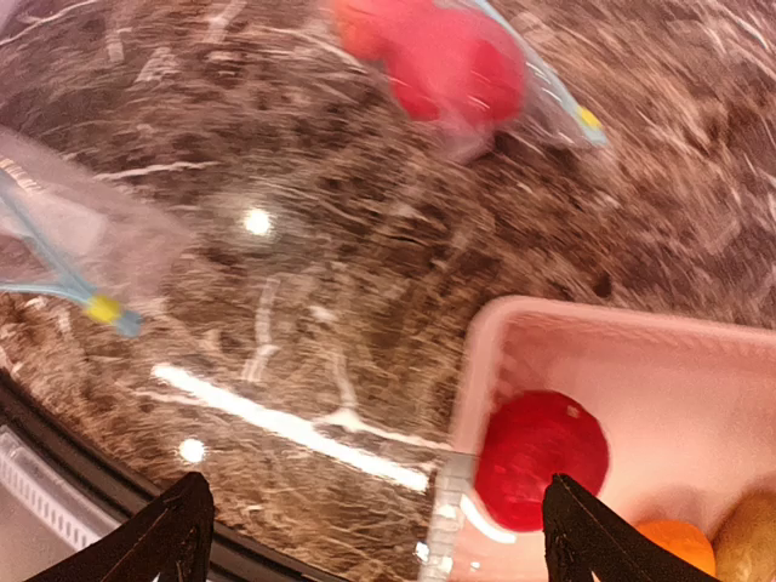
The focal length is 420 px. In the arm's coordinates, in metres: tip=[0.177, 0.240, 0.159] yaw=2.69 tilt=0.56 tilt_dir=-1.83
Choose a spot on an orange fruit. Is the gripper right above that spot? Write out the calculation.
Orange fruit: pixel (680, 538)
Spot straight below the gripper: (408, 403)
Error right in the picture ≈ 0.165 m
Error up in the picture ≈ -0.086 m
Picture right, in the arm's axes = (cos(yaw), sin(yaw)) = (cos(2.69), sin(2.69)) = (-0.900, 0.436)
Picture up, in the arm's axes = (-sin(yaw), cos(yaw)) = (-0.436, -0.900)
Move = error right · picture right + error up · picture up = 0.165 · (-0.900, 0.436) + (-0.086) · (-0.436, -0.900) = (-0.111, 0.149) m
New position = tip + move = (0.177, 0.240) + (-0.111, 0.149) = (0.066, 0.389) m
Distance to move = √((-0.111)² + 0.149²) = 0.186 m
Lined up (within 0.02 m)? 0.186 ≥ 0.02, so no
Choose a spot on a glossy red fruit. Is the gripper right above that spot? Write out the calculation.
Glossy red fruit: pixel (542, 435)
Spot straight below the gripper: (408, 403)
Error right in the picture ≈ 0.062 m
Error up in the picture ≈ -0.004 m
Picture right, in the arm's axes = (cos(yaw), sin(yaw)) = (cos(2.69), sin(2.69)) = (-0.900, 0.436)
Picture up, in the arm's axes = (-sin(yaw), cos(yaw)) = (-0.436, -0.900)
Move = error right · picture right + error up · picture up = 0.062 · (-0.900, 0.436) + (-0.004) · (-0.436, -0.900) = (-0.054, 0.031) m
New position = tip + move = (0.177, 0.240) + (-0.054, 0.031) = (0.123, 0.271) m
Distance to move = √((-0.054)² + 0.031²) = 0.062 m
Lined up (within 0.02 m)? 0.062 ≥ 0.02, so no
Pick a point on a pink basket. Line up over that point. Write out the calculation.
Pink basket: pixel (680, 391)
Spot straight below the gripper: (408, 403)
Error right in the picture ≈ 0.179 m
Error up in the picture ≈ -0.001 m
Picture right, in the arm's axes = (cos(yaw), sin(yaw)) = (cos(2.69), sin(2.69)) = (-0.900, 0.436)
Picture up, in the arm's axes = (-sin(yaw), cos(yaw)) = (-0.436, -0.900)
Move = error right · picture right + error up · picture up = 0.179 · (-0.900, 0.436) + (-0.001) · (-0.436, -0.900) = (-0.161, 0.079) m
New position = tip + move = (0.177, 0.240) + (-0.161, 0.079) = (0.016, 0.319) m
Distance to move = √((-0.161)² + 0.079²) = 0.179 m
Lined up before the move (within 0.02 m)? 0.179 ≥ 0.02, so no
